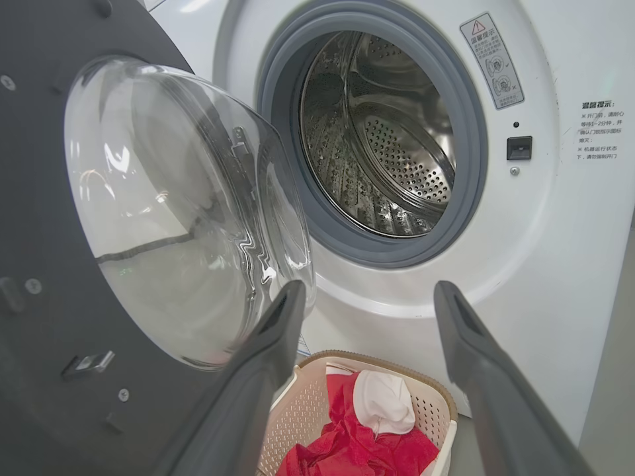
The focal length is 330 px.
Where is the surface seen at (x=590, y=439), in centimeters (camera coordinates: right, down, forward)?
(36.5, 27.4, 38.2)

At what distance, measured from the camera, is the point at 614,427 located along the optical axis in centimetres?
38.3

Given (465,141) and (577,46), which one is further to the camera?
(465,141)

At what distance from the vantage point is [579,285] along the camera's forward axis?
0.864 ft

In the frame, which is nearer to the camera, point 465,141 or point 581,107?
point 581,107

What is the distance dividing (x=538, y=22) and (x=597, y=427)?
0.510 m

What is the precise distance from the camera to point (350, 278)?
1.638 feet

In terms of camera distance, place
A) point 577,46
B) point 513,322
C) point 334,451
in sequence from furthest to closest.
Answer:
point 334,451 → point 513,322 → point 577,46

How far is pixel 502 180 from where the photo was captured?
0.283 m

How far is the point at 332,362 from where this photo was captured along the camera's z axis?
520mm

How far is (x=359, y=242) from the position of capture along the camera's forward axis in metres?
0.485

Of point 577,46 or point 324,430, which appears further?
point 324,430

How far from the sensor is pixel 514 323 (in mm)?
327

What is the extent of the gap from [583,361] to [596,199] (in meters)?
0.177

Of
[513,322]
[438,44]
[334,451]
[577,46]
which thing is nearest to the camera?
[577,46]

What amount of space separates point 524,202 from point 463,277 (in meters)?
0.118

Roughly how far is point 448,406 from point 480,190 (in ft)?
0.882

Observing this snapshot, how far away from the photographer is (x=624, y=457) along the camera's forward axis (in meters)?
0.349

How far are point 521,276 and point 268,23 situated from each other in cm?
37.6

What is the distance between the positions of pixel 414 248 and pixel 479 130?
0.541ft

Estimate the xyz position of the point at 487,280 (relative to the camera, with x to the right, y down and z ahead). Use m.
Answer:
(0.187, 0.047, 0.339)

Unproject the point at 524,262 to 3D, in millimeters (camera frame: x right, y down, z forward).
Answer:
(200, 23, 290)

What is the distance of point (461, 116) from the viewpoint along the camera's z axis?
278 mm
